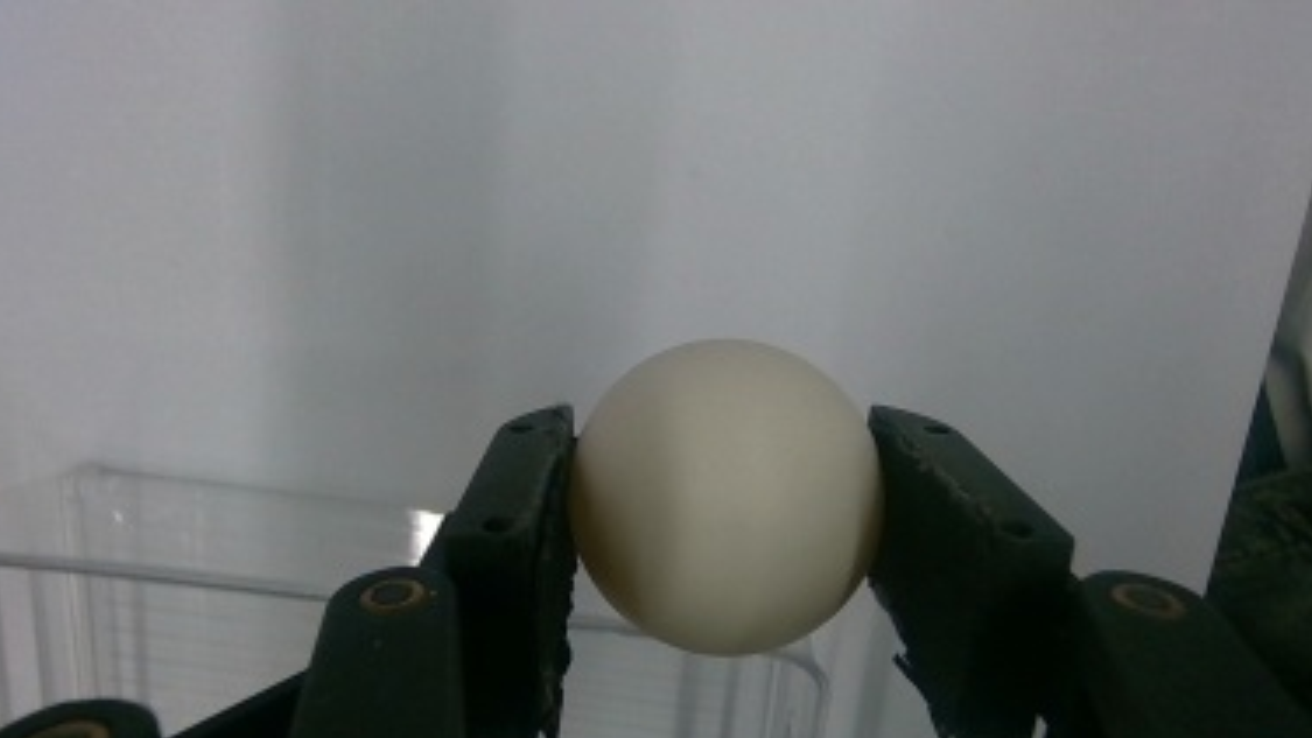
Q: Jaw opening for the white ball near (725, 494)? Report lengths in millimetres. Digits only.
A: 33
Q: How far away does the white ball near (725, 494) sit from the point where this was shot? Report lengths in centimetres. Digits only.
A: 7.5
